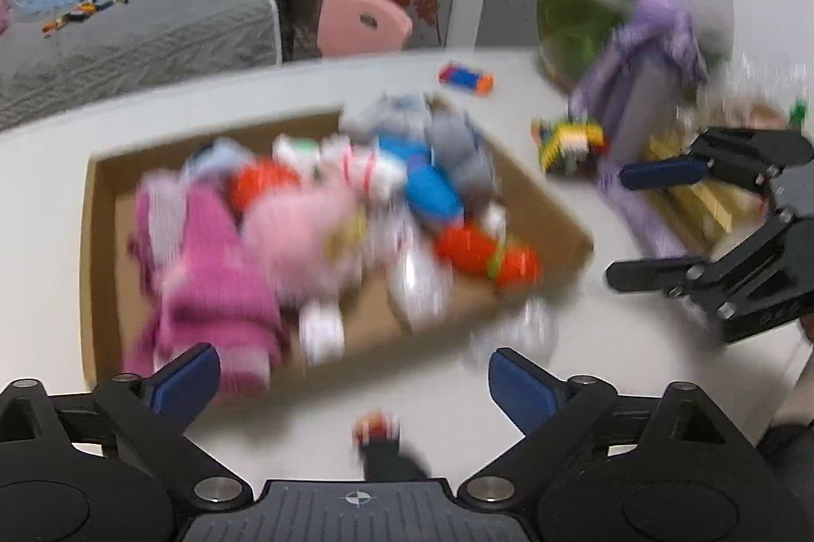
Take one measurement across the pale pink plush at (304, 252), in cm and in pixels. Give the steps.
Physical size ≈ 6.1 cm
Endpoints: (296, 190), (311, 299)
Size in the image = √((311 − 296)² + (299 − 190)²) = 110 px
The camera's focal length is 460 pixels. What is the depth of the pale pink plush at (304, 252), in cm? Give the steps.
Depth = focal length × physical size ÷ size in the image = 460 × 6.1 ÷ 110 = 25.5 cm
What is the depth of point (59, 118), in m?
0.458
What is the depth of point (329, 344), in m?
0.245
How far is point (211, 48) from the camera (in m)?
1.045
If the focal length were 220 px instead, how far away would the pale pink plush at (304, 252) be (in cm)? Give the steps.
Depth = focal length × physical size ÷ size in the image = 220 × 6.1 ÷ 110 = 12.2 cm
